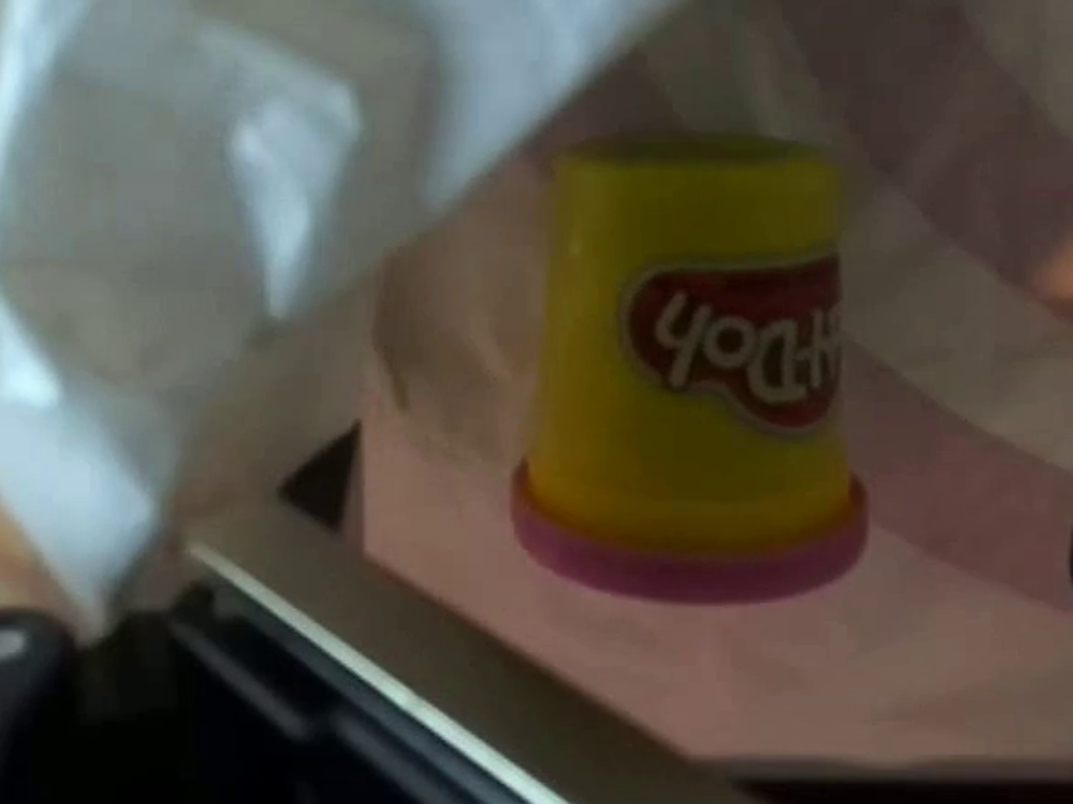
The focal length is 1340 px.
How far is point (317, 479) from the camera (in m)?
0.142
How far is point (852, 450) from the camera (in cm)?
21.3
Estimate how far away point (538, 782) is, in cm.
8.2
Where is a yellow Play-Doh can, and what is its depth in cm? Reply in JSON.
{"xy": [691, 503], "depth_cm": 17.1}
